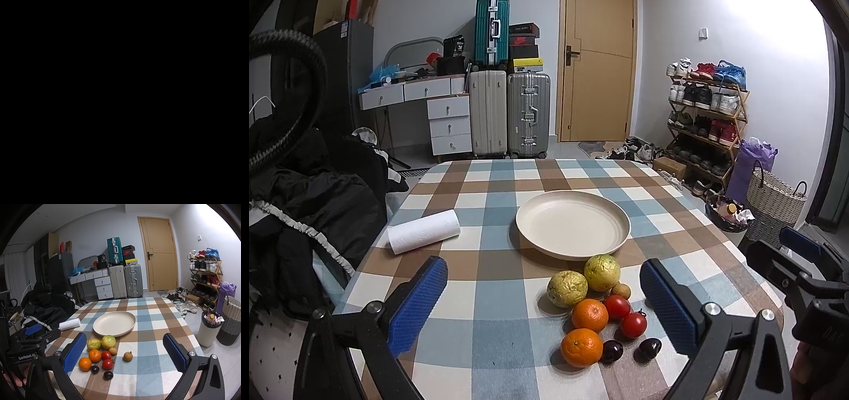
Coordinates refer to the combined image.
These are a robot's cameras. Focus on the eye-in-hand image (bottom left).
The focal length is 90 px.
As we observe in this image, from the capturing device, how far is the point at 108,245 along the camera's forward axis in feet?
5.508

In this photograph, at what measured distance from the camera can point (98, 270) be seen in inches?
73.60

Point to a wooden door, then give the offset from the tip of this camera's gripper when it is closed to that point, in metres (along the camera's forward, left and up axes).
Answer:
[159,254], offset (2.032, -0.985, 1.579)

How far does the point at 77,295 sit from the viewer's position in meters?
2.311

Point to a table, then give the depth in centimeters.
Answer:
(158,332), 34.9 centimeters

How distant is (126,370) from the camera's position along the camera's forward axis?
216 mm

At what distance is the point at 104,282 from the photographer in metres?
1.965

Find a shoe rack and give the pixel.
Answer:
(204, 276)

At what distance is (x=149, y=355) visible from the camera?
258mm

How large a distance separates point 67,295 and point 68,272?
1.282 metres

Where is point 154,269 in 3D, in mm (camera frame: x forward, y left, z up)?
(2368, -833, 1107)

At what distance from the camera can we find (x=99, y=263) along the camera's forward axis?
6.087 feet

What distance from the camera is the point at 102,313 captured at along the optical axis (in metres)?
0.570

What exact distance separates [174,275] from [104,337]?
2.879m

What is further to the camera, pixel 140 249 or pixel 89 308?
pixel 140 249

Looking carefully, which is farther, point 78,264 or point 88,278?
point 78,264

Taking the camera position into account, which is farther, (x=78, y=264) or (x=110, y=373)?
(x=78, y=264)

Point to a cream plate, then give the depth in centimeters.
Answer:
(114, 323), 44.4 centimeters

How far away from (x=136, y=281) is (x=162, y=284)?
1080 mm

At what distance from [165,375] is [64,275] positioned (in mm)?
2477

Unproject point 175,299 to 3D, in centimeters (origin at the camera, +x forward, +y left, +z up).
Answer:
(169.6, -104.8, 19.0)
